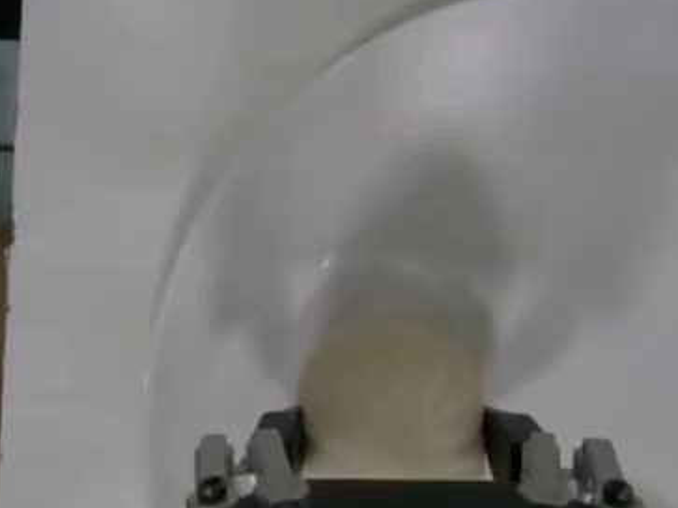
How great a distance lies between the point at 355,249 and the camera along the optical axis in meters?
0.237

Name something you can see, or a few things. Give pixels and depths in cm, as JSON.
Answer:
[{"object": "baozi", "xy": [393, 376], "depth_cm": 22.9}, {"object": "plate", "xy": [656, 269], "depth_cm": 23.1}]

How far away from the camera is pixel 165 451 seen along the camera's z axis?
0.756 feet

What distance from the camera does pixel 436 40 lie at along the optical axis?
0.722 ft

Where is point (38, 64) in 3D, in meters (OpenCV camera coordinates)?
(-0.120, -0.075, 0.255)

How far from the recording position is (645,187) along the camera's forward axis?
230mm

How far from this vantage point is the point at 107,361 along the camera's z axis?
0.823 feet

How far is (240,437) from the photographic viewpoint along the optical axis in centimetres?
23.8

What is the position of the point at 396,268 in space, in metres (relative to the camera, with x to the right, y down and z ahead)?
(0.022, 0.006, 0.237)

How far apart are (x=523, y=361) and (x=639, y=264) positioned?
58mm

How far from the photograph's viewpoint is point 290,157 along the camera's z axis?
0.226 meters

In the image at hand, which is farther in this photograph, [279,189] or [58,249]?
[58,249]

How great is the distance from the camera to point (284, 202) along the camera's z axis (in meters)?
0.229

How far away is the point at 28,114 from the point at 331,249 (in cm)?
13.4

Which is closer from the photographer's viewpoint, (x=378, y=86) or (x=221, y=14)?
(x=378, y=86)

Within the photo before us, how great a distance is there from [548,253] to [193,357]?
14.0 cm

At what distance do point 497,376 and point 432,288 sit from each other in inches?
1.68

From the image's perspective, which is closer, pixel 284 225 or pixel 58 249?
pixel 284 225
